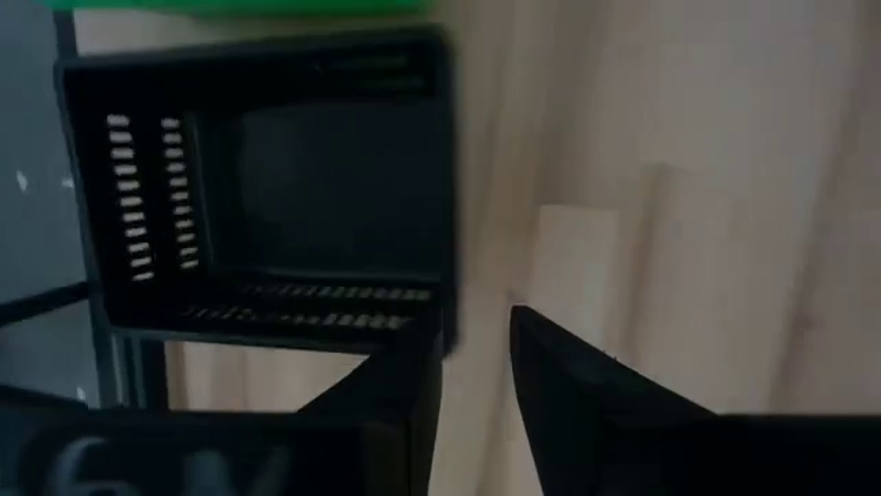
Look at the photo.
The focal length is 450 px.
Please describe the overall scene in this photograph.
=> A dark, empty basket with slotted sides rests on a light wooden surface, with part of a bright green object visible at the upper edge. Two dark gripper fingers extend into view from the bottom. The image is dim and somewhat blurred, and a grey area is visible along the left side.
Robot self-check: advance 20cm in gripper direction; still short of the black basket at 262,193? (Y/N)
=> N
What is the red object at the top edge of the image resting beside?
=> The object at the top edge is green rather than red, and it appears beside the black basket.
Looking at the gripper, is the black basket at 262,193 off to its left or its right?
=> left
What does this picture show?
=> The picture shows a dim view from above a wooden surface, with a robotic gripper in the foreground and an open container with slotted walls nearby.
